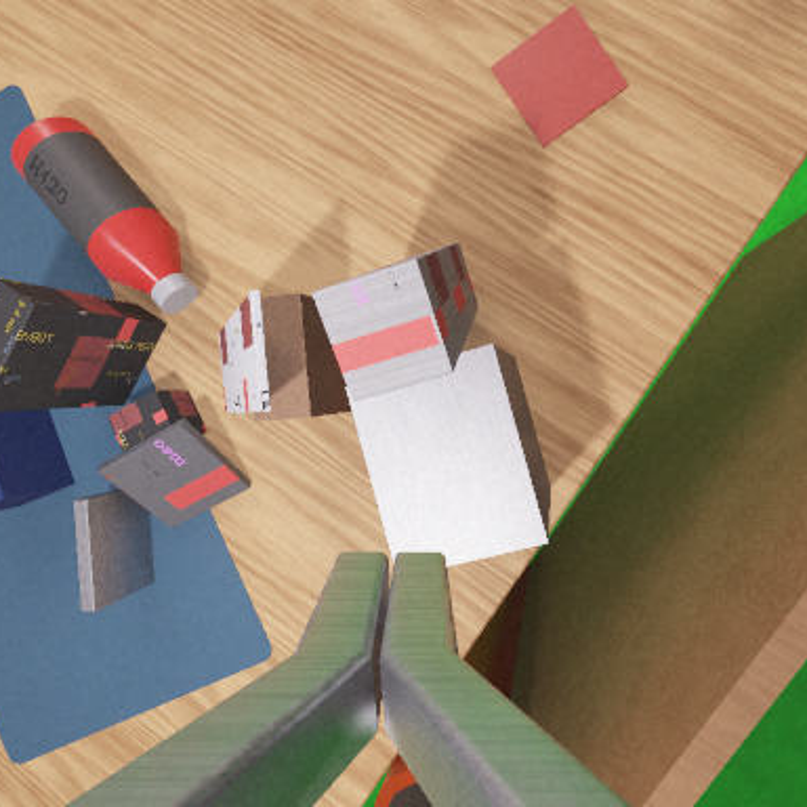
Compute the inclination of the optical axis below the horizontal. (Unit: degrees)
75
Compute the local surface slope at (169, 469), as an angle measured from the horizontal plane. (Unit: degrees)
38
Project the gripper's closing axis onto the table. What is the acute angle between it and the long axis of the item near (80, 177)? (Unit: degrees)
48
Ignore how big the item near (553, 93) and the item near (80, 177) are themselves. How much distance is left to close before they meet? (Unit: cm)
27
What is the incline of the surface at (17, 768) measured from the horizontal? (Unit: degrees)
2
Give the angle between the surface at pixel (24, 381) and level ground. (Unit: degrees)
90
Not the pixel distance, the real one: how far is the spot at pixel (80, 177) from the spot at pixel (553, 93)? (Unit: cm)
34
